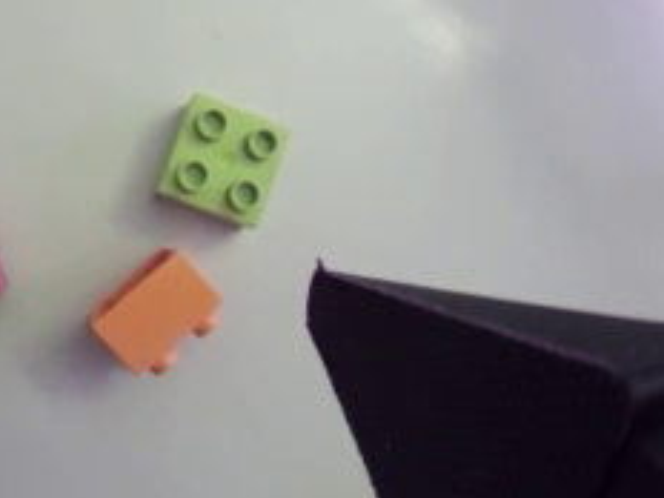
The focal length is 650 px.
### What's the range from the camera to the lime square brick seen at (224, 158) in m?
around 0.185 m

### Give me the depth of the orange brick seen at (155, 310). [m]
around 0.168 m

### From where this photo was taken, how far away is pixel (67, 236) in m?
around 0.187 m

### How far does the orange brick seen at (155, 310) sit from the lime square brick seen at (224, 158) in m?
around 0.048 m

### How far is pixel (138, 419) from me, looking through this camera in m?
around 0.197 m

